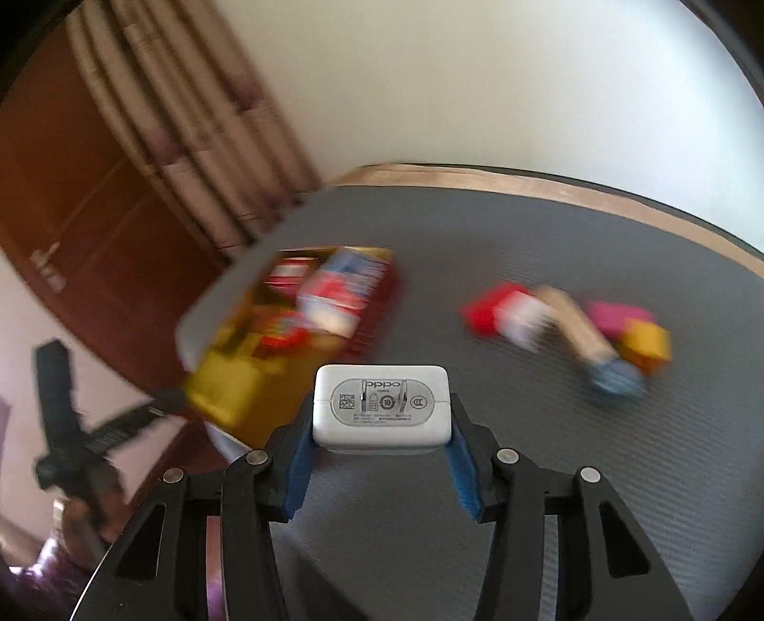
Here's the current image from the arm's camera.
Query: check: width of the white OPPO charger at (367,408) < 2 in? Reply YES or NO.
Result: YES
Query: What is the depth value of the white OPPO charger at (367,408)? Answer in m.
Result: Approx. 0.10 m
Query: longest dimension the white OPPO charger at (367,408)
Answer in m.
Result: Approx. 0.05 m
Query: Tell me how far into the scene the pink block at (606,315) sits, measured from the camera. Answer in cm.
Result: Approx. 21 cm
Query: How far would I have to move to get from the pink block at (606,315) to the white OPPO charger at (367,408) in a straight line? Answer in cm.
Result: Approx. 24 cm
